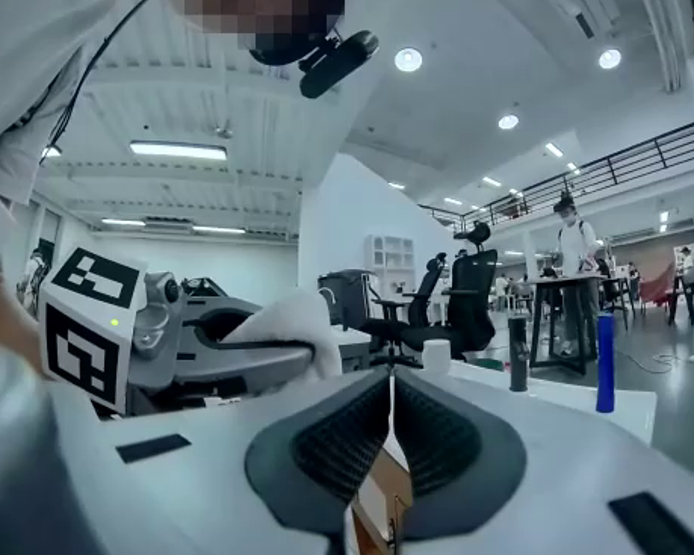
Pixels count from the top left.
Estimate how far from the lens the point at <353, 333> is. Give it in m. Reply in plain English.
Somewhere near 1.66 metres.
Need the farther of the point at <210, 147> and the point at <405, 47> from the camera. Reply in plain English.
The point at <405, 47> lies farther out.
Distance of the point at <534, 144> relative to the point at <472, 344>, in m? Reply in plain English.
I'd say 7.02 metres.
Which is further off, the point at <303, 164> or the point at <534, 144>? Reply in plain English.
My answer is the point at <534, 144>.
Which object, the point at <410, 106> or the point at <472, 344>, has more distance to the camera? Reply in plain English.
That would be the point at <410, 106>.
